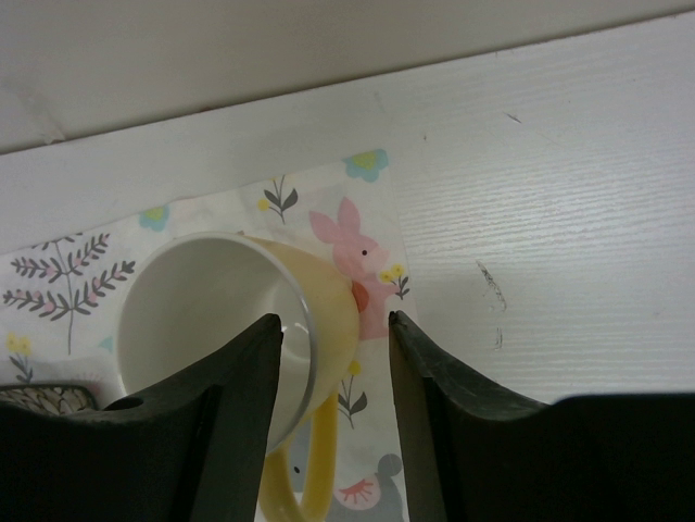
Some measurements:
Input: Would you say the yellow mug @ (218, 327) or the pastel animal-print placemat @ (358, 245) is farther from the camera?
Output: I'd go with the pastel animal-print placemat.
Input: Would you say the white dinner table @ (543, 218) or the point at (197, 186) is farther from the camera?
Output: I'd go with the point at (197, 186).
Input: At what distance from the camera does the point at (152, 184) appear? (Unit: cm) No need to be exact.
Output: It's roughly 27 cm from the lens.
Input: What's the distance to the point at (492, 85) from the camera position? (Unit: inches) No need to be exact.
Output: 9 in or so.
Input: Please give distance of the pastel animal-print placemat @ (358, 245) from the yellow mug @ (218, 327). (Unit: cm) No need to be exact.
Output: 8 cm
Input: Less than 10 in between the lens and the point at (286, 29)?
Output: yes
